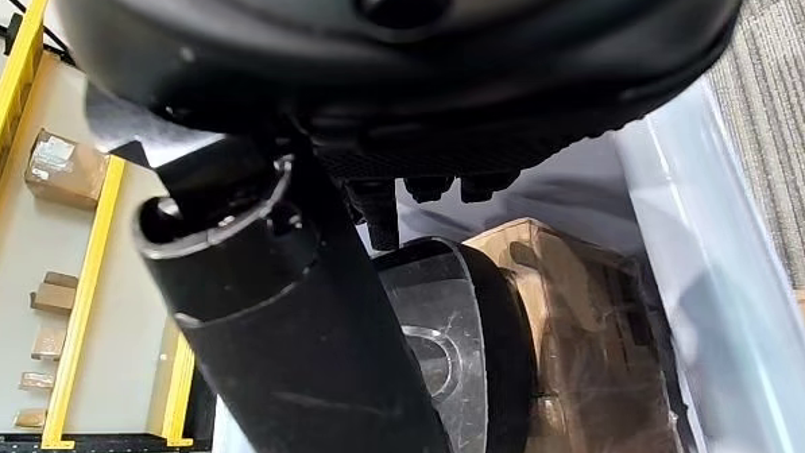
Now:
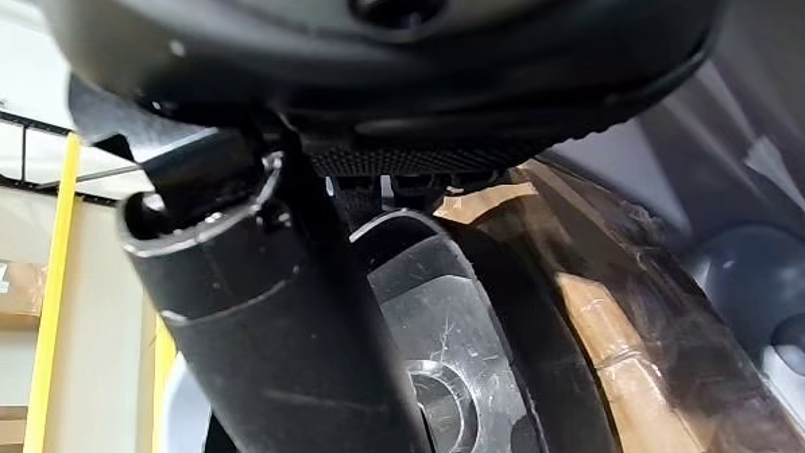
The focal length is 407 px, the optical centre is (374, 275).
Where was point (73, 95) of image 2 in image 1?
on the gripper
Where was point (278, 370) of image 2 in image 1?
on the gripper
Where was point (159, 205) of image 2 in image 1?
on the gripper
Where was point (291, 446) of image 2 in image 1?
on the gripper
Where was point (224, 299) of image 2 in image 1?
on the gripper
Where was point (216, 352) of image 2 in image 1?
on the gripper
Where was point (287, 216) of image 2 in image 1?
on the gripper
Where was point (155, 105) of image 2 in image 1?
on the gripper
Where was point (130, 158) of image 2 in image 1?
on the gripper
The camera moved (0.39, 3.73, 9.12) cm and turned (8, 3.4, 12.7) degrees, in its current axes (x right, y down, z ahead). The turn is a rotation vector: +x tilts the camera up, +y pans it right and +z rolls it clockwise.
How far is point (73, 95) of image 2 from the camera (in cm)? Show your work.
Same point in image 1: it moves with the camera, so can't triangulate
Estimated depth: about 5.6 cm
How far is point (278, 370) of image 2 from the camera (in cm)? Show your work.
Same point in image 1: it moves with the camera, so can't triangulate
Estimated depth: about 6.7 cm
